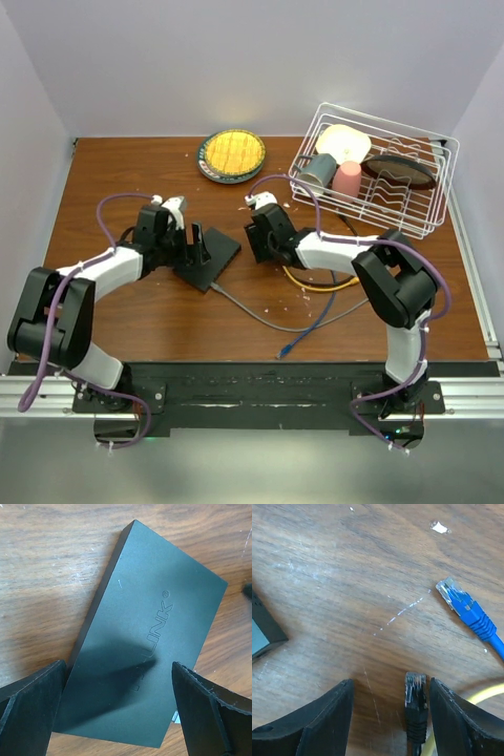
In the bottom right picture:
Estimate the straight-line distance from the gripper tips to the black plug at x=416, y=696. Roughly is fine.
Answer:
approximately 2 centimetres
